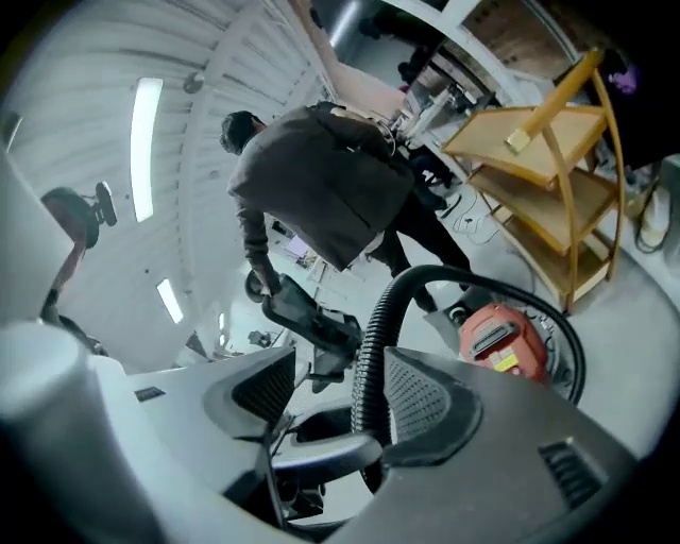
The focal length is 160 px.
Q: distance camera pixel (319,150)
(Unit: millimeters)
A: I'd estimate 467 mm.
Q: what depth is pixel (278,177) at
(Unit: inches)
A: It's 19.3 in away.
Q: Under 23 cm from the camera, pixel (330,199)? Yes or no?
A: No.
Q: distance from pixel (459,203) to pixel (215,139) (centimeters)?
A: ~316.7 cm
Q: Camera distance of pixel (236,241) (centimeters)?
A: 417.5 cm, roughly.
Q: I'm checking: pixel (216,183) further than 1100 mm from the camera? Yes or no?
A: Yes.
